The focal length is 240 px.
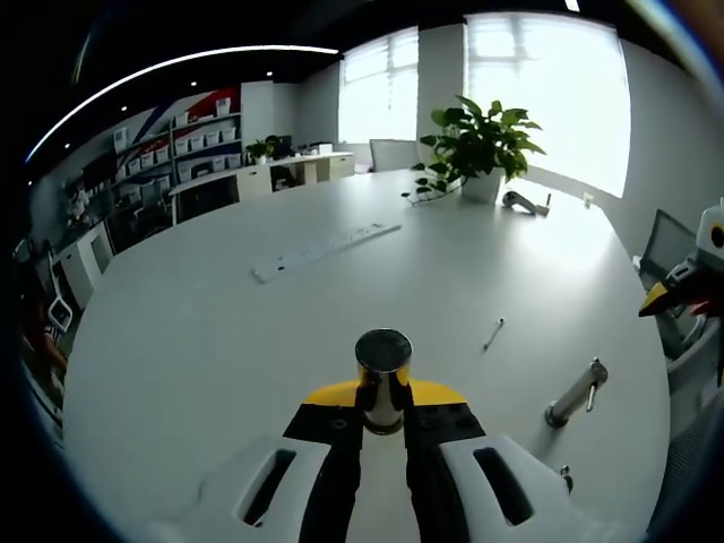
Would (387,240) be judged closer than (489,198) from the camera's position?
Yes

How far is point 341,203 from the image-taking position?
0.648 meters

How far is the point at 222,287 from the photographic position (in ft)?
0.975

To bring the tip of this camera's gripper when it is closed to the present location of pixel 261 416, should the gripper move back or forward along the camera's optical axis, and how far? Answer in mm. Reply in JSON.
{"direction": "forward", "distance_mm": 37}

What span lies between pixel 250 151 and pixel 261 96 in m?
2.487

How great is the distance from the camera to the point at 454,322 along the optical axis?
25.1 cm

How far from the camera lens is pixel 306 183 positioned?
3285 mm

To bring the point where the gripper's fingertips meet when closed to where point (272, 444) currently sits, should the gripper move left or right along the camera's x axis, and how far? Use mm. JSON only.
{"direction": "left", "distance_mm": 36}

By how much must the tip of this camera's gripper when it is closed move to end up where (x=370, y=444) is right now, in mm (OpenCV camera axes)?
(-10, 62, 27)

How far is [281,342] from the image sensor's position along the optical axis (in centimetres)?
22.3

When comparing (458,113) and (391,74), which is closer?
(458,113)

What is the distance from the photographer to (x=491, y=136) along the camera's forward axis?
57.9 cm

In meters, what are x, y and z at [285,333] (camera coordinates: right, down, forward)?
(-0.098, 0.060, 0.235)

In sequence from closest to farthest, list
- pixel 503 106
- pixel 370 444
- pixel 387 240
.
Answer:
pixel 370 444, pixel 387 240, pixel 503 106

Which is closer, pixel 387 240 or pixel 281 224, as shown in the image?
pixel 387 240

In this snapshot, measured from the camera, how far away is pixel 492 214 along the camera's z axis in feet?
1.976

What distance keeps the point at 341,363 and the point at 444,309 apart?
13.4 centimetres

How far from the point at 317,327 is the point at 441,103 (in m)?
2.829

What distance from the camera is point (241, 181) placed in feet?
7.096

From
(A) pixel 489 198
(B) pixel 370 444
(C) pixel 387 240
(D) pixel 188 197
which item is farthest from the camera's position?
(D) pixel 188 197

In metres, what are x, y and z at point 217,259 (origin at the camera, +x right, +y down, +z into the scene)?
(-0.298, -0.031, 0.370)

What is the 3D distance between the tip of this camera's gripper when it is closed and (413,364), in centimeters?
9.6

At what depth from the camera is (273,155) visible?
116.03 inches

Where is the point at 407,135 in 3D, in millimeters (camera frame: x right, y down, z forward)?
(382, -1861, 2750)

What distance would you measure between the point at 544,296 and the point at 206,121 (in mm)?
5299

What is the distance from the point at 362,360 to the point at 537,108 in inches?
103.19

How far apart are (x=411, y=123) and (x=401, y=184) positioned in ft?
7.934
